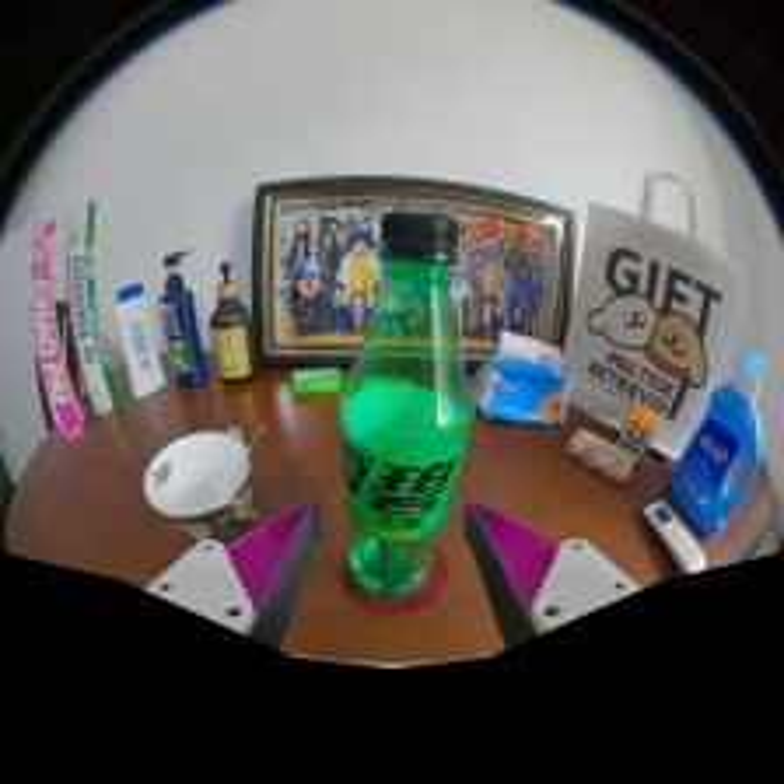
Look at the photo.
1. Raising the minimum range of a depth filter until one of the green plastic bottle at x=407, y=397 or the small dark bottle at x=232, y=327 is dropped, which goes first?
the green plastic bottle
2. Counting pixel columns from the left edge, does the green plastic bottle at x=407, y=397 sit in a lower-numbered column than the small dark bottle at x=232, y=327?
no
3. If the wrist rolled 180 degrees so the camera is upside down, would the green plastic bottle at x=407, y=397 show up to the left or right of the small dark bottle at x=232, y=327?
left
